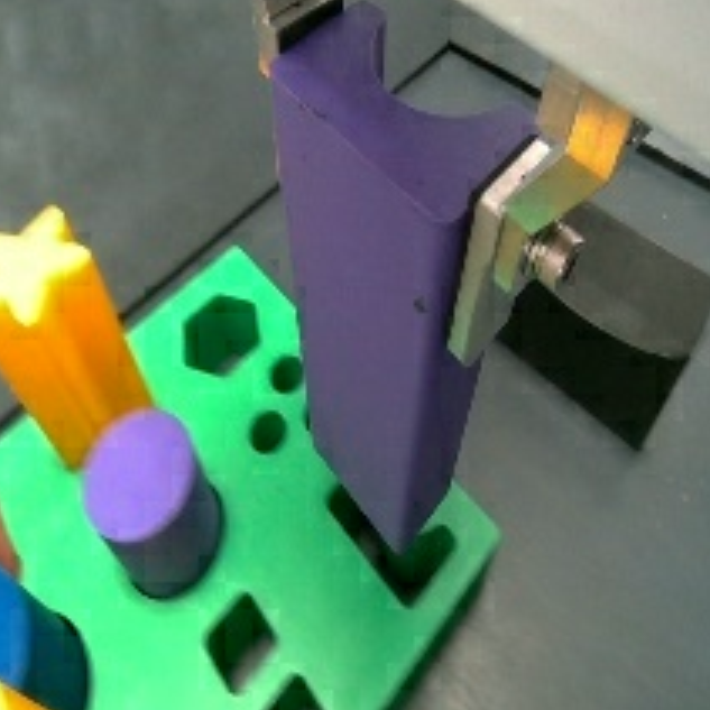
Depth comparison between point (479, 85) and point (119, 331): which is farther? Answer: point (479, 85)
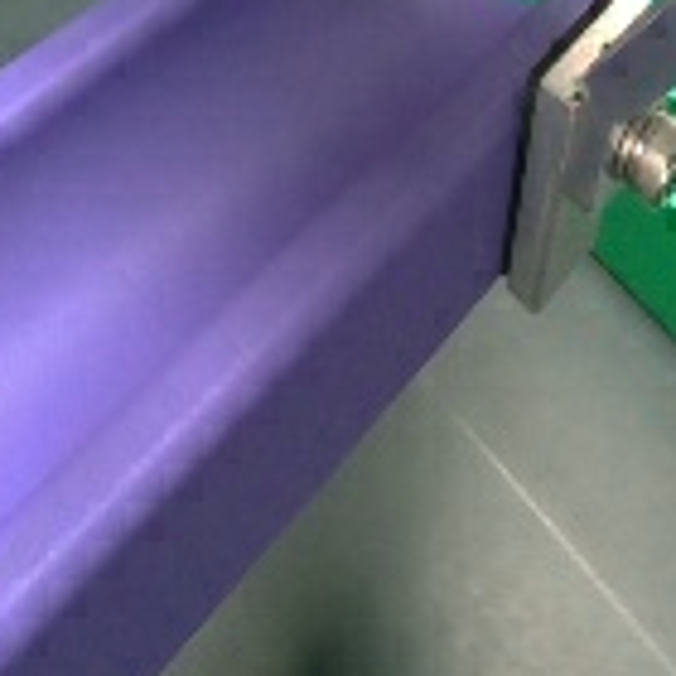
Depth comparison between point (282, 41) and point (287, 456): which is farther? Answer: point (282, 41)
